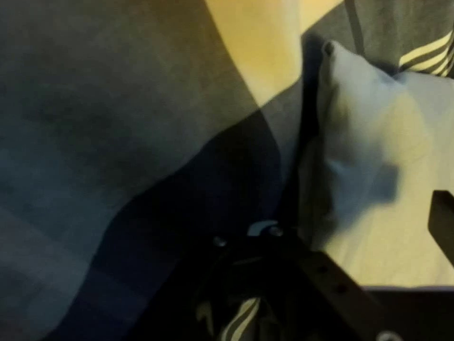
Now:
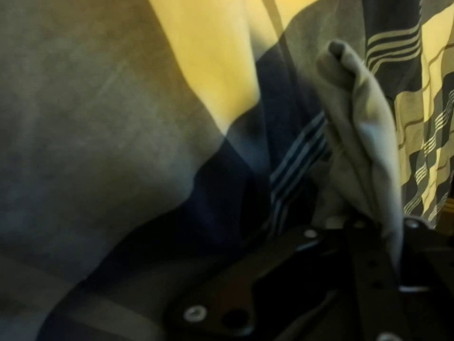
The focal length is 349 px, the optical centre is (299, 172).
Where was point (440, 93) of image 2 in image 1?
out of view
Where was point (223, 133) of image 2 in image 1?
[258, 103]
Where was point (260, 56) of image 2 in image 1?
[318, 19]
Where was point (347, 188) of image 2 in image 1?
moved
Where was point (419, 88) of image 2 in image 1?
out of view
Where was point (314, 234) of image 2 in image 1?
on the gripper
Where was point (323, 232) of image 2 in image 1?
on the gripper
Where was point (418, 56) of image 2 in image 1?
out of view
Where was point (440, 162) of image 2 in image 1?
out of view
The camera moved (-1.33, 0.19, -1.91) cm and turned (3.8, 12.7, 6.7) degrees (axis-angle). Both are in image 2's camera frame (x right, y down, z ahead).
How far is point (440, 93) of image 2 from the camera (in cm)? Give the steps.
Match in image 1: out of view, so can't triangulate
Estimated depth ≈ 59.6 cm
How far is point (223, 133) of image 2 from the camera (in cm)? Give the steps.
Match in image 1: (258, 103)
Lens distortion: small
Corrected for the turn = (258, 103) rotated by (-3.8, -12.7, -6.7) degrees = (170, 134)
Shift in x = 170 − 223 = -53 px
Pixels from centre = 170 − 299 = -129 px
Depth = (focal length × move right − pixels from centre × move ahead) ÷ shift = (349 × (-1.33) − (-129) × (-1.91)) ÷ (-53) = (-464.17 − 246.39) ÷ (-53) = -710.56 ÷ (-53) = 13.4 cm
